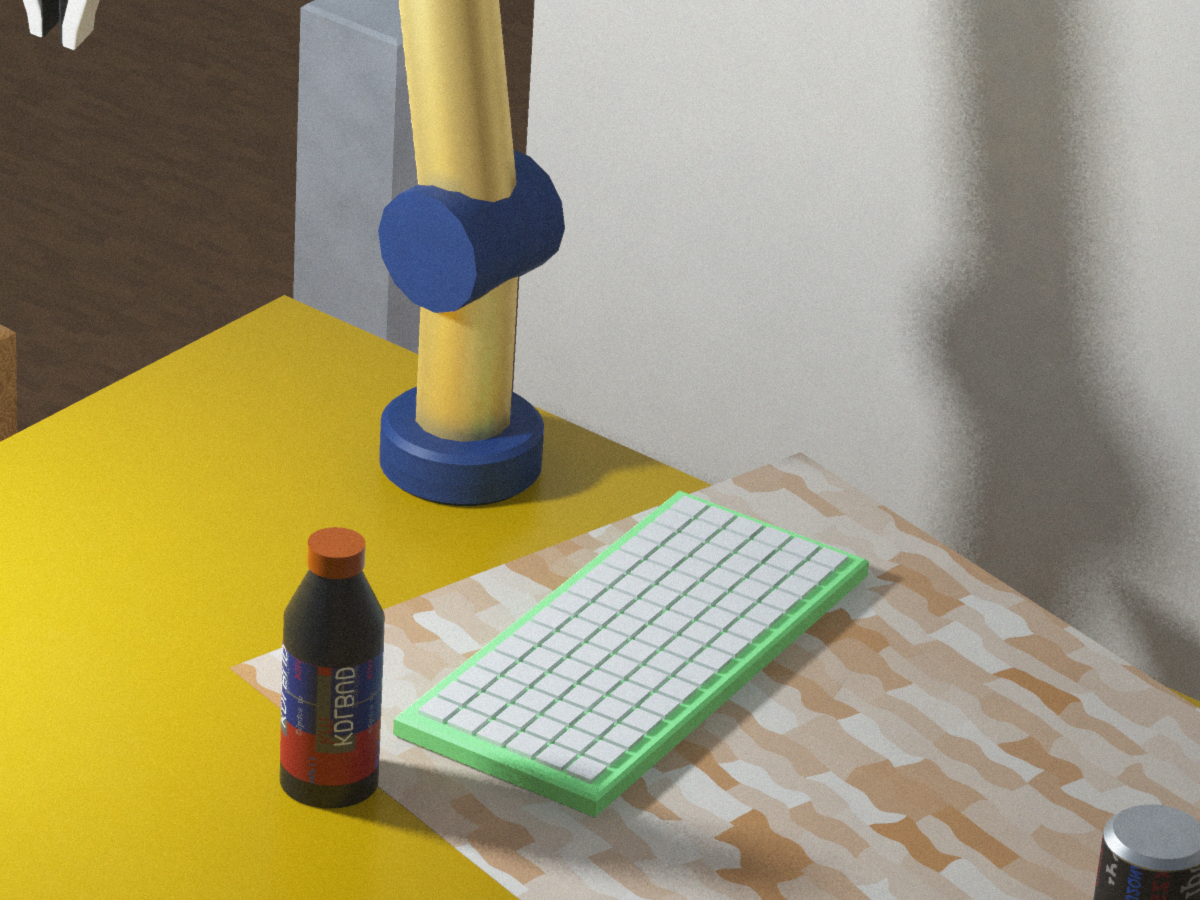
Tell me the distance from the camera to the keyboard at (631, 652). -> 7.8 feet
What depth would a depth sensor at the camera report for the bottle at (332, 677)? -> 7.3 feet
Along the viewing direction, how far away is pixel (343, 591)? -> 7.3 feet
